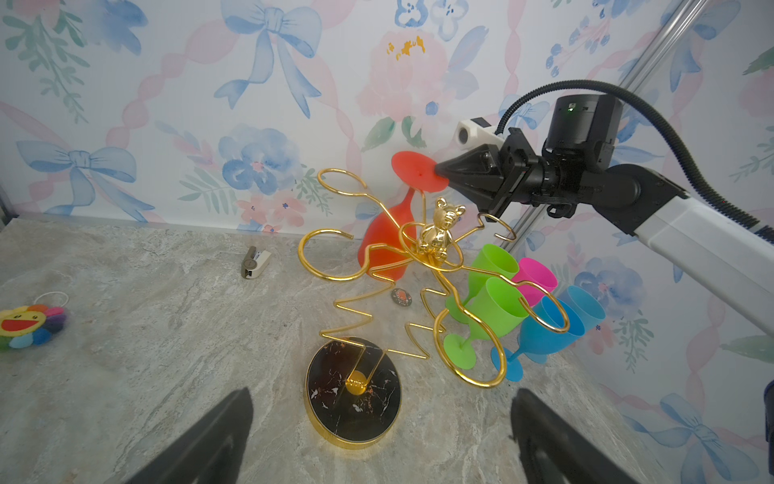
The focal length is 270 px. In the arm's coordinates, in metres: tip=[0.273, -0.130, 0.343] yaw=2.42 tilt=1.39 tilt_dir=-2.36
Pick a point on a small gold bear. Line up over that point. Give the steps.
Small gold bear: at (436, 237)
Going straight down, the gripper lands: below the picture
Error right in the picture ~ 0.065 m
Error up in the picture ~ 0.157 m
Picture right, in the arm's axes = (cos(yaw), sin(yaw)) = (cos(2.42), sin(2.42)) = (-0.751, 0.661)
Picture up, in the arm's axes = (-sin(yaw), cos(yaw)) = (-0.661, -0.751)
Move = error right * picture right + error up * picture up = 0.065 * (-0.751, 0.661) + 0.157 * (-0.661, -0.751) = (-0.153, -0.075) m
New position = tip + move = (0.273, -0.130) + (-0.153, -0.075) = (0.120, -0.205) m
Distance to move = sqrt((-0.153)**2 + (-0.075)**2) = 0.170 m
Lined up already (within 0.02 m)? 0.170 >= 0.02, so no
